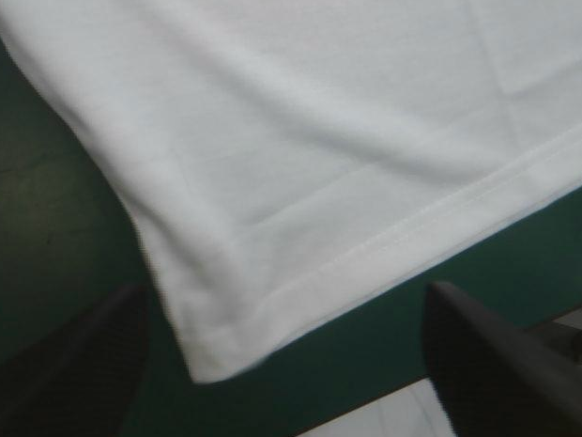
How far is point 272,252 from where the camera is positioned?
18.9cm

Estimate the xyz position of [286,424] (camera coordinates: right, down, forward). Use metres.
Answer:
(-0.002, 0.091, 0.213)

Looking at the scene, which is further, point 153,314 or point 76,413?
point 153,314

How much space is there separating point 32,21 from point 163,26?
0.134 ft

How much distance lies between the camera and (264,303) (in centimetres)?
19.4

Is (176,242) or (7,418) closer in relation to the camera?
(7,418)

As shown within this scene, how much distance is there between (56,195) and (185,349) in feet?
0.256

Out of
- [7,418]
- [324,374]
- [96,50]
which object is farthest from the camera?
[324,374]

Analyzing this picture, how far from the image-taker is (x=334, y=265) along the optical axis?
195mm

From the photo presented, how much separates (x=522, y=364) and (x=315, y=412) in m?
0.149

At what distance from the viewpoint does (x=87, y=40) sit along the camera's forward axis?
0.152 metres

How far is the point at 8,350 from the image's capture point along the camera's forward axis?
0.179 metres

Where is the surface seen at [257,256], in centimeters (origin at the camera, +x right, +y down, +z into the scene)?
(-1.3, 1.5, 18.7)

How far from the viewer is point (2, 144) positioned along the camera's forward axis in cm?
15.6

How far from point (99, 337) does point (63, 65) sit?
0.103 metres

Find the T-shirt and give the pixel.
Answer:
(316, 132)

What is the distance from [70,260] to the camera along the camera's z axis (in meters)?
0.172

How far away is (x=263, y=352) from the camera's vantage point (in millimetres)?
197
